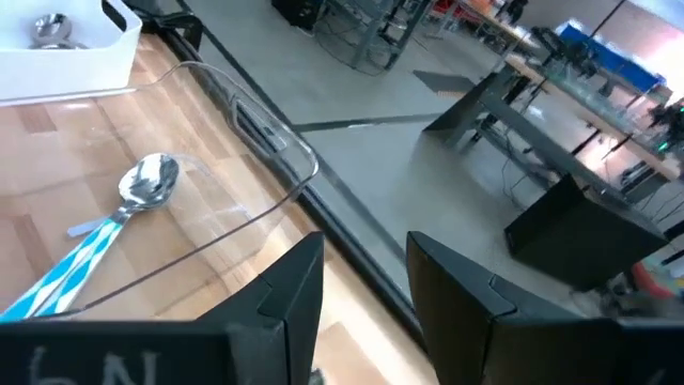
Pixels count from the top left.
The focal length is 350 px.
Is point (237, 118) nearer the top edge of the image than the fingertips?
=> Yes.
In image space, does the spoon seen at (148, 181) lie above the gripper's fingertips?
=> Yes.
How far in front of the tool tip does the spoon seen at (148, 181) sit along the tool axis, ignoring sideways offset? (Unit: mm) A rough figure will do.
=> 198 mm from the fingertips.
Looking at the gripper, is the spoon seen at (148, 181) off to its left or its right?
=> Left, that's it.
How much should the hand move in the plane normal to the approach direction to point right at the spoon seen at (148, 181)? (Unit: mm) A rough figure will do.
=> Move 184 mm left and 47 mm down.
